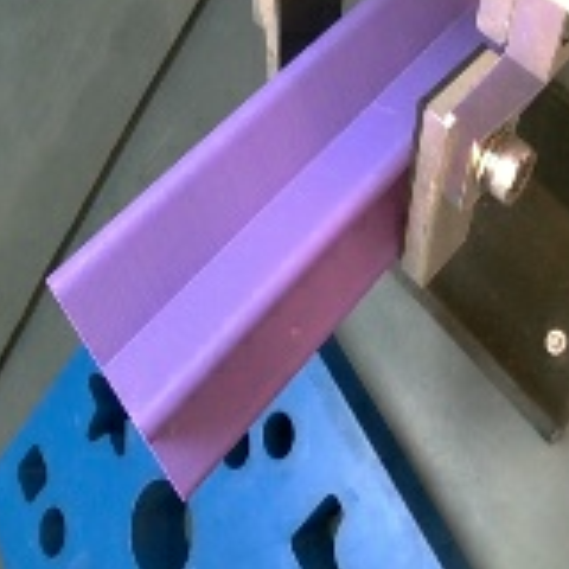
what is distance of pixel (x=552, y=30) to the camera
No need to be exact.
99 millimeters.
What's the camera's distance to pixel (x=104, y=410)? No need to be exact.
353 millimeters.
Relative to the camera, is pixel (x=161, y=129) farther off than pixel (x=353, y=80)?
Yes.
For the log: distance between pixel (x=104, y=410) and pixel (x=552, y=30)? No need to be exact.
315 millimeters.
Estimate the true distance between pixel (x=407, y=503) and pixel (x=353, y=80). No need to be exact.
178 millimeters.
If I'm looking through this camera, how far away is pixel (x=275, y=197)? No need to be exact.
124 millimeters.
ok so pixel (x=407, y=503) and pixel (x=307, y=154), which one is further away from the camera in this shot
Pixel (x=407, y=503).
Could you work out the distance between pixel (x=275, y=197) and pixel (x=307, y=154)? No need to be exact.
11 millimeters.
